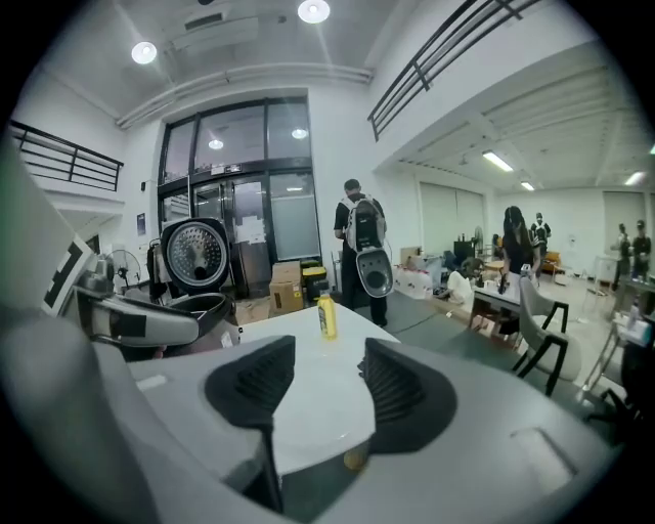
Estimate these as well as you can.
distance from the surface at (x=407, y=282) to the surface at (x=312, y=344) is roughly 2.528 m
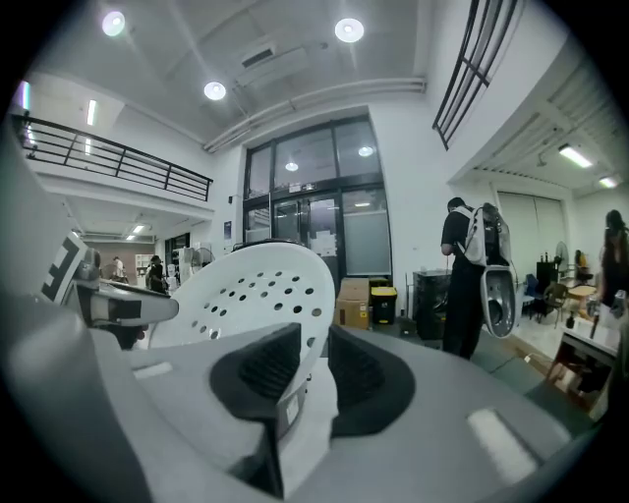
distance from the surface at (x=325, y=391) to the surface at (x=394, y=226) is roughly 2.602 m
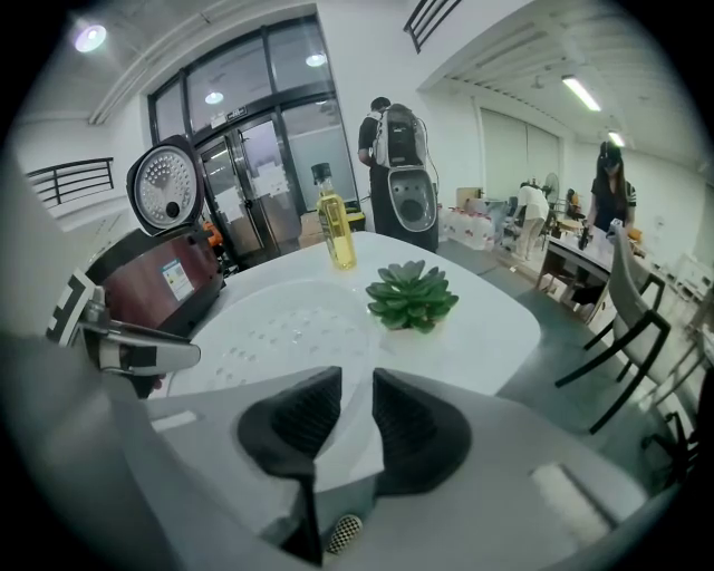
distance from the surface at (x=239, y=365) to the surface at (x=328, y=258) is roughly 0.332 m
